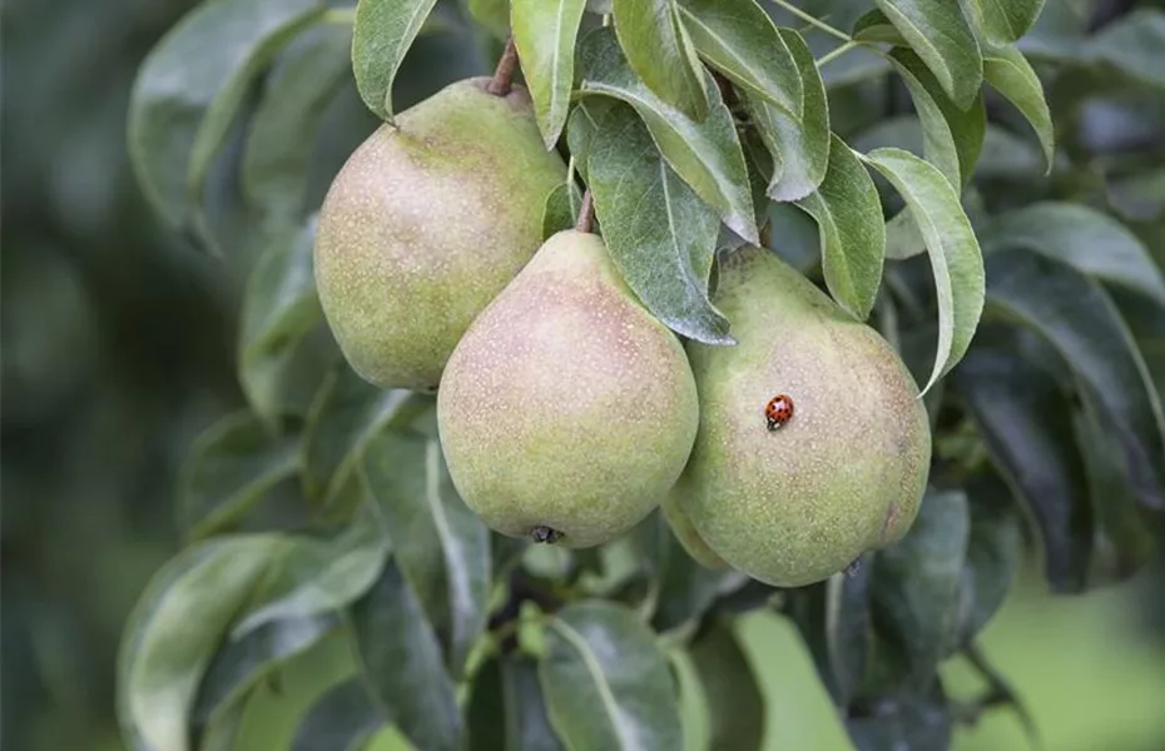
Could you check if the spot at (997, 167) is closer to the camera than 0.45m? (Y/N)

N

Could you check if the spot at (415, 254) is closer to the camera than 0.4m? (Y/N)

N

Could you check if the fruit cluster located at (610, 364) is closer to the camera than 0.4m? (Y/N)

N

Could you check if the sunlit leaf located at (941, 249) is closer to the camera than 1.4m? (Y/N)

Y

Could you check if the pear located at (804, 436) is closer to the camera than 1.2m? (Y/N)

Y

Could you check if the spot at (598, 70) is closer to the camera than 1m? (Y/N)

Y

